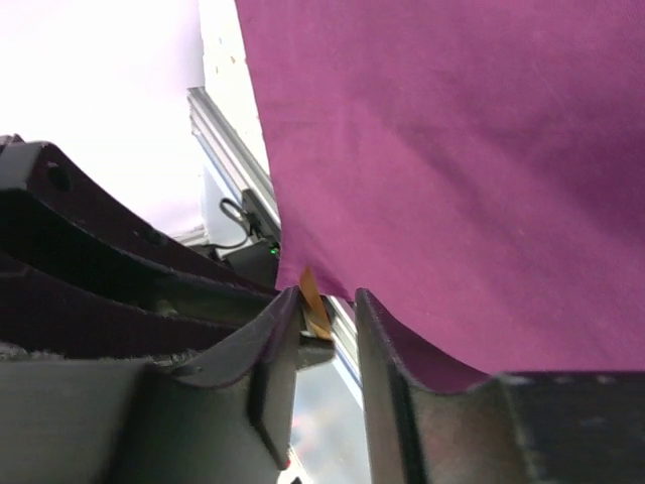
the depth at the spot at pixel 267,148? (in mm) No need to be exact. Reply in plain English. Approximately 399 millimeters.
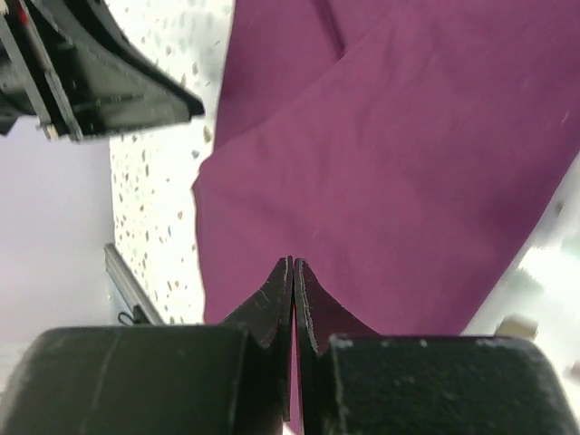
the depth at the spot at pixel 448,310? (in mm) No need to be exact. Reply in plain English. Approximately 196 millimeters.
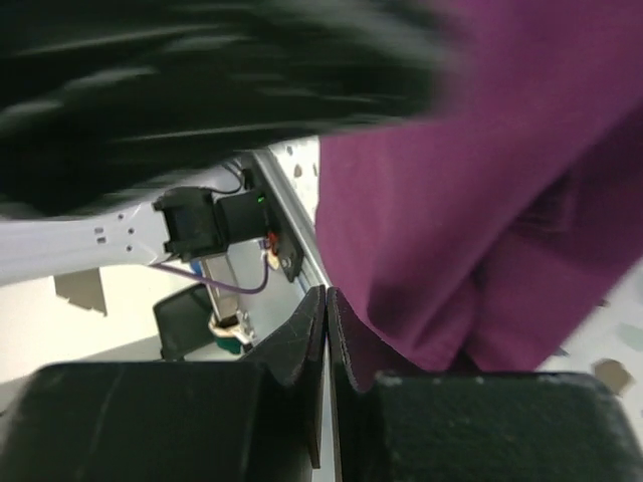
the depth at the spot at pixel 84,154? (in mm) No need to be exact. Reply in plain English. Approximately 73 millimeters.
